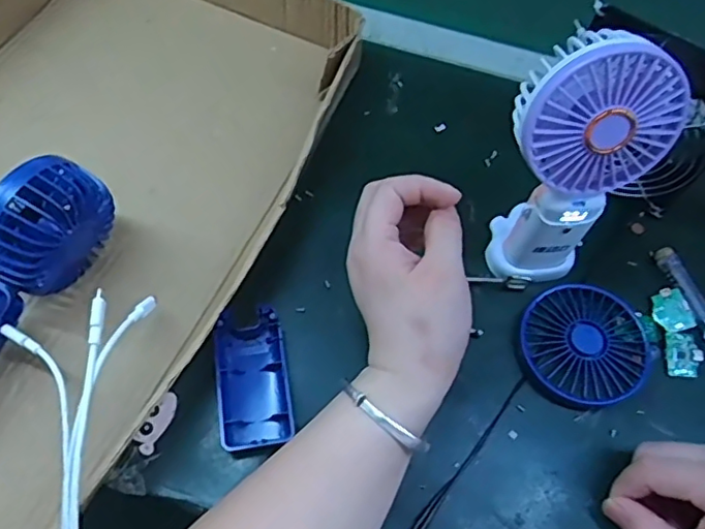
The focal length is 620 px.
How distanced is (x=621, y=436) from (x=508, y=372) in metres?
0.08

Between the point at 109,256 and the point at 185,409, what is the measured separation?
12.8 centimetres

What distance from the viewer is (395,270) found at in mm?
342

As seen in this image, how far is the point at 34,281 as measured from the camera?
0.39m

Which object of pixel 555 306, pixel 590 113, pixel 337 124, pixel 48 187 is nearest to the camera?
pixel 590 113

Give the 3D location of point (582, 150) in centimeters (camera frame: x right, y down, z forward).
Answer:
(12.7, -6.3, 34.3)

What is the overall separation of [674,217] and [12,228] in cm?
46.4

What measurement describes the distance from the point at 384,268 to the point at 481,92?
254 mm

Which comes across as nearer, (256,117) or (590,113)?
(590,113)

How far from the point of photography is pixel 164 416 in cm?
40.4

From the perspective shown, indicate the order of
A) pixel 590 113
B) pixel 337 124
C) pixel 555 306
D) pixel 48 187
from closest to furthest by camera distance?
pixel 590 113, pixel 48 187, pixel 555 306, pixel 337 124

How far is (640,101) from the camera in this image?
0.35 m

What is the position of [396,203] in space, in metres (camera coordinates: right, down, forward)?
(0.026, -0.036, 0.363)

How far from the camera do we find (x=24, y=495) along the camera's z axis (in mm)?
375

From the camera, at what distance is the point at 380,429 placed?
0.34m

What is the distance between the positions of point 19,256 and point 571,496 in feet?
1.22

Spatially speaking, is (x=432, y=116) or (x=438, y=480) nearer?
(x=438, y=480)

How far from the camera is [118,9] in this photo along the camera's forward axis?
55.4 cm

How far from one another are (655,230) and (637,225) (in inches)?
0.54

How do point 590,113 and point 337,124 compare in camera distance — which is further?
point 337,124

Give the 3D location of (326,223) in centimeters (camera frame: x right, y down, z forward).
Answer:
(-2.0, -3.2, 48.0)

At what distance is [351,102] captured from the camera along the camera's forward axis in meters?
0.52

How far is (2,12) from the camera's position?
49.7cm
